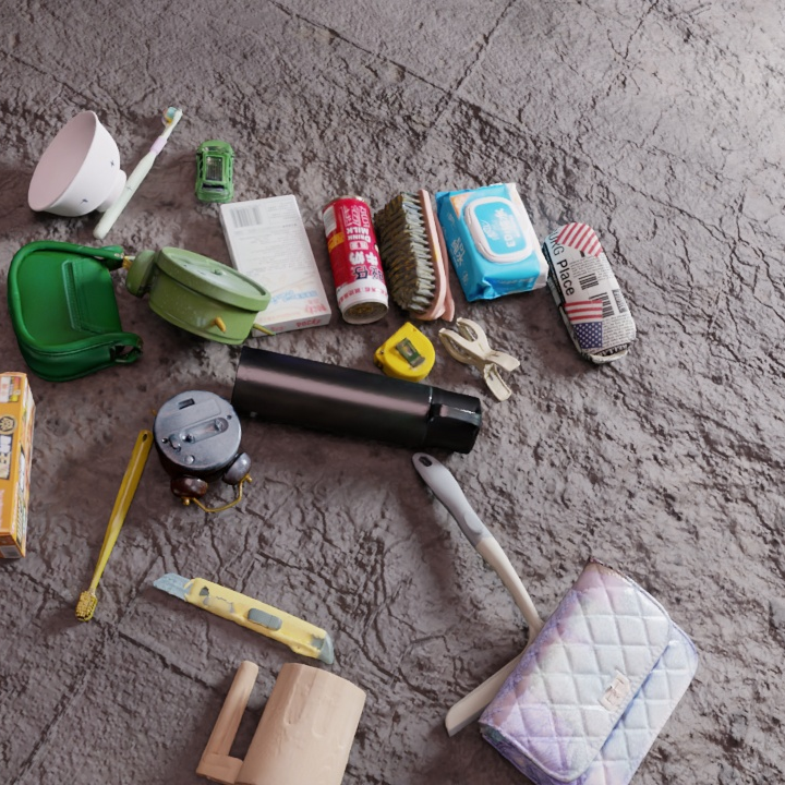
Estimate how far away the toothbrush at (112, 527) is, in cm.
92.7
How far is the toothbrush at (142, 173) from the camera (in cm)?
109.7
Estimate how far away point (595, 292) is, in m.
1.05
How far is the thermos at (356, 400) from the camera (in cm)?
98.1
